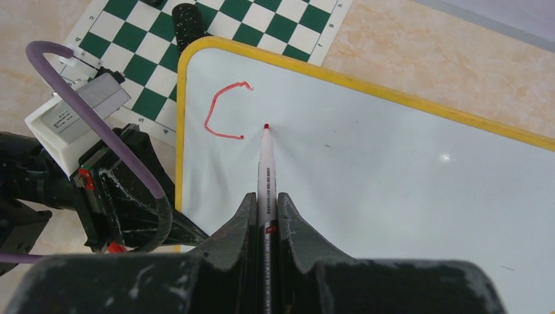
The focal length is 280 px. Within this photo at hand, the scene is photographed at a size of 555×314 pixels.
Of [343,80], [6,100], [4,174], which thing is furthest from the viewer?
[6,100]

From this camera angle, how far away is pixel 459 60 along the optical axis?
1.373 ft

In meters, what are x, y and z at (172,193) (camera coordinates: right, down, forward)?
(-0.098, 0.033, 0.263)

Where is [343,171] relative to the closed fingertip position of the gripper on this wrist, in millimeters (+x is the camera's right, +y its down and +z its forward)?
(51, -11, 54)

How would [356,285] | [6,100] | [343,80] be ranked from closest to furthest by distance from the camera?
[356,285] → [343,80] → [6,100]

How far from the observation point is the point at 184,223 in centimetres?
26.1

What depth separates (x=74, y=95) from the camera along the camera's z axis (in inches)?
5.91

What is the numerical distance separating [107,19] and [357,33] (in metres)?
0.36

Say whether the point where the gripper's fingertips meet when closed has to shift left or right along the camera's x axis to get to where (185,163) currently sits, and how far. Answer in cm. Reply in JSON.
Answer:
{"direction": "left", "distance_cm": 6.9}

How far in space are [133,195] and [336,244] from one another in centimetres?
17.5

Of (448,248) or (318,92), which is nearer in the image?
(318,92)

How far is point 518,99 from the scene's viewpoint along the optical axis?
414mm

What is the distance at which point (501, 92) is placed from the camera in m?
0.41

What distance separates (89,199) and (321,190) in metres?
0.18

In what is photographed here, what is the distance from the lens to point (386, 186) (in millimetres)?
204

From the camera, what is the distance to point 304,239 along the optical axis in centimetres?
8.2

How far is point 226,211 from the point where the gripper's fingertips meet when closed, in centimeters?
11.3

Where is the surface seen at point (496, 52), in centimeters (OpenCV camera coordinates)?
(33.2, -16.3, 42.4)

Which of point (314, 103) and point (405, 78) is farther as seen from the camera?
point (405, 78)

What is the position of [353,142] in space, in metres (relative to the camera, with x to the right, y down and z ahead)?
(0.050, -0.011, 0.188)

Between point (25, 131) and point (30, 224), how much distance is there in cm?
18.6

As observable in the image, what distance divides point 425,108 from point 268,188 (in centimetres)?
10.8

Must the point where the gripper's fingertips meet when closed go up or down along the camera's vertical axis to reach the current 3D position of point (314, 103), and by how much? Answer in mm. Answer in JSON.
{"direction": "up", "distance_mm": 56}

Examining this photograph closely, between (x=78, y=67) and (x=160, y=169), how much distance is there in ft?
0.34

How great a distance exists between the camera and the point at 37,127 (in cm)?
17.5

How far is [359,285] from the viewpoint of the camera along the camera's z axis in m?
0.03

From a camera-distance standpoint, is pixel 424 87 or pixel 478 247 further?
pixel 424 87
